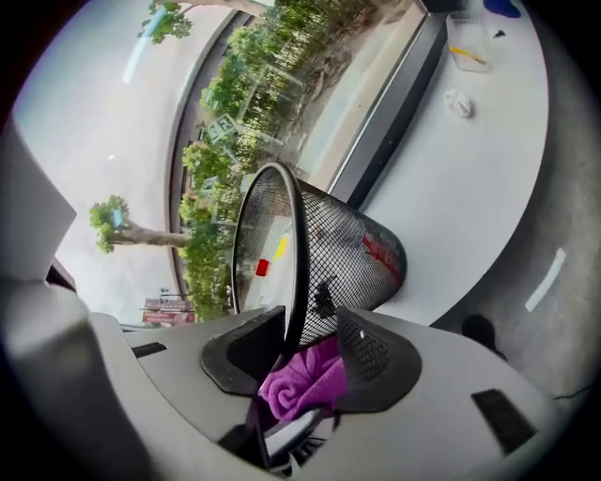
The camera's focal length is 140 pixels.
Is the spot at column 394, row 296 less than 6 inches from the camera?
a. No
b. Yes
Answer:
a
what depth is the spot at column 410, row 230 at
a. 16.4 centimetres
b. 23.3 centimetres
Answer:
b
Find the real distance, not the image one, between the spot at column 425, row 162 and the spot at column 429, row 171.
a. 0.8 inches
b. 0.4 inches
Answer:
a
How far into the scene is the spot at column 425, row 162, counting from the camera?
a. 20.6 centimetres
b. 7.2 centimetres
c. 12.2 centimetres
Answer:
a
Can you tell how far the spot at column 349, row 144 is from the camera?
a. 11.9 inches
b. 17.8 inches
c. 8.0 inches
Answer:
a
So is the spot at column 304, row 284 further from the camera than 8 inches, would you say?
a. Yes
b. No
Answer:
b
